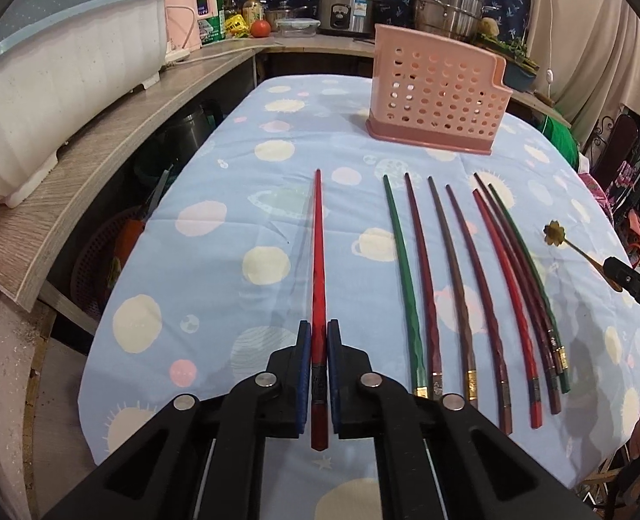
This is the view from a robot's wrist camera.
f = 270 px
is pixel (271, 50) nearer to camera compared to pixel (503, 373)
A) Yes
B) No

B) No

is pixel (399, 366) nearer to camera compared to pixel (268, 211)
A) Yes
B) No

A) Yes

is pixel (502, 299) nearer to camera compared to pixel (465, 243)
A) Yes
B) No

A) Yes

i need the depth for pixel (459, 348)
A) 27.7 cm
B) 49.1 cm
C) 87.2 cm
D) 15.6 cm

D) 15.6 cm

